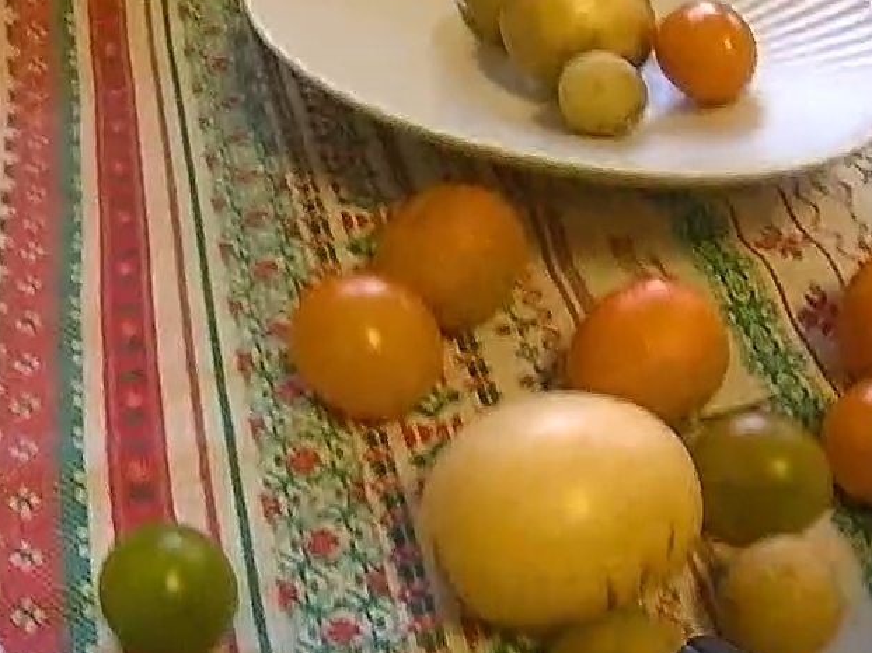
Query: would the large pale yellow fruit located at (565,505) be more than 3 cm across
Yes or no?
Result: yes
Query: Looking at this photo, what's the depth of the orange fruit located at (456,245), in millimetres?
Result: 250 mm
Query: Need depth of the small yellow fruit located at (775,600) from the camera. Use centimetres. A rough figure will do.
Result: 19 cm
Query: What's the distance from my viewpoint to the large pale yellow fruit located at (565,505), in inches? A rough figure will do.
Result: 7 in
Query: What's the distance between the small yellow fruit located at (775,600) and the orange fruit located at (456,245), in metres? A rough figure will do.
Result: 0.11 m
